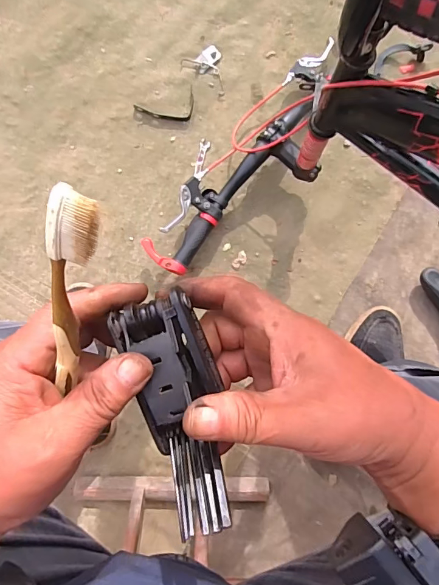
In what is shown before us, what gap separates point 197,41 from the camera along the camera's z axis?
2.449ft

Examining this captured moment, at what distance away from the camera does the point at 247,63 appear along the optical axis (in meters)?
0.749

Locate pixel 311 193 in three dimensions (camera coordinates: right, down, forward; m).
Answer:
(0.168, -0.180, 0.743)

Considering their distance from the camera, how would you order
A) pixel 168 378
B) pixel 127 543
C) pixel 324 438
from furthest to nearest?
pixel 127 543 > pixel 168 378 > pixel 324 438

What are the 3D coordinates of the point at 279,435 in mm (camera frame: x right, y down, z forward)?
(28, 66, 187)

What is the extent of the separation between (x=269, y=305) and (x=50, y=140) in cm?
66.7

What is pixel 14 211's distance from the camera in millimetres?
726

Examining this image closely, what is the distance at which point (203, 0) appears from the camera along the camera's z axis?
0.746 m

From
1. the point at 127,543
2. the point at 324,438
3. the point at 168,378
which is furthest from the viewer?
the point at 127,543

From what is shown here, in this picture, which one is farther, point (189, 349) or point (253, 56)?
point (253, 56)

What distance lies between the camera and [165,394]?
0.216 m

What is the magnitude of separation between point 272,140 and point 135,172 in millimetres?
245

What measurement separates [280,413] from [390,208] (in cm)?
66.2

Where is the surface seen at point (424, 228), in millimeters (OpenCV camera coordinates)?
(379, -118, 752)

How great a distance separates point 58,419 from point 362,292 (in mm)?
638

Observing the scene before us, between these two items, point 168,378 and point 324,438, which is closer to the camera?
point 324,438

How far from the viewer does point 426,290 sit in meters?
0.717

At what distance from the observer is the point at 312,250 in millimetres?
741

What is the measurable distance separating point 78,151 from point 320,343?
2.195 feet

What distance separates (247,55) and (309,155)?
266 millimetres

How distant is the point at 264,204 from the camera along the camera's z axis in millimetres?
742

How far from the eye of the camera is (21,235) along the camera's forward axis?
0.723 meters
